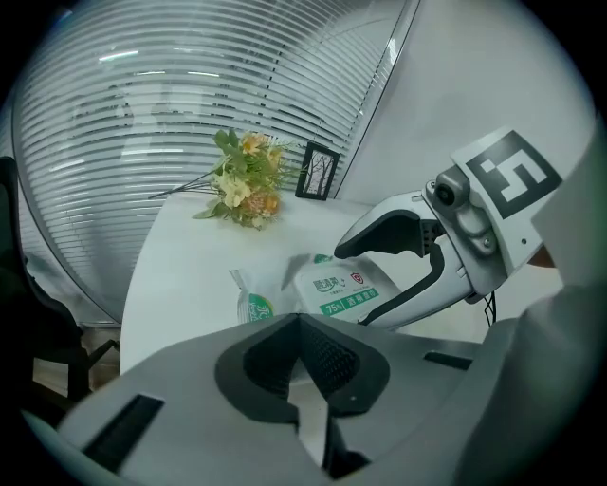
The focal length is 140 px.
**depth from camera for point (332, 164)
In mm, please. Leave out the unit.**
417

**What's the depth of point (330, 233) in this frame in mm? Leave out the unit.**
310

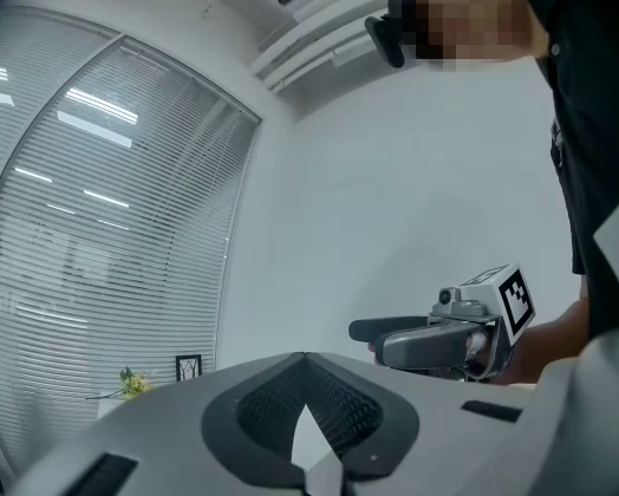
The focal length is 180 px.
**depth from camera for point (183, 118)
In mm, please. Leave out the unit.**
738

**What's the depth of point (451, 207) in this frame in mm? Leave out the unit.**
562

